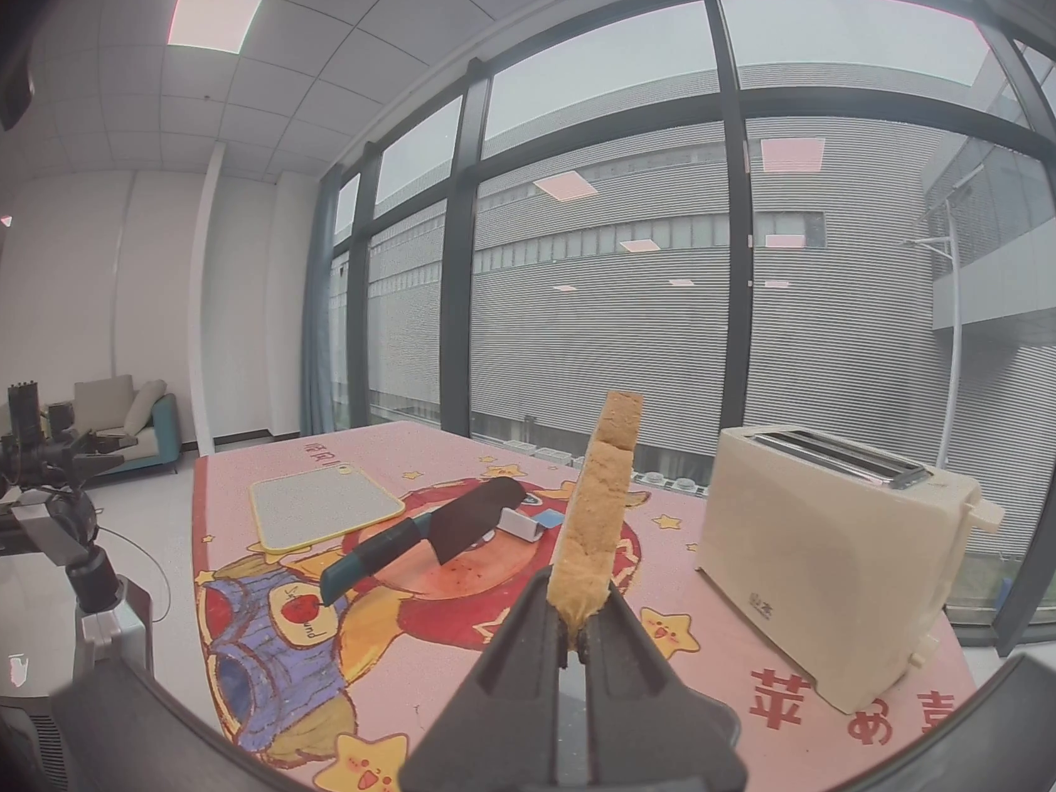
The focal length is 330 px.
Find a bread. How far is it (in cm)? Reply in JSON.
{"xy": [597, 515], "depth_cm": 8.2}
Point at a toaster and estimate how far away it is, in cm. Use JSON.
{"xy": [834, 551], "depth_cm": 17.2}
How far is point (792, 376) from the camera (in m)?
0.992
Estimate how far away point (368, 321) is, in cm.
254.2
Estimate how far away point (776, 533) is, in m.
0.221
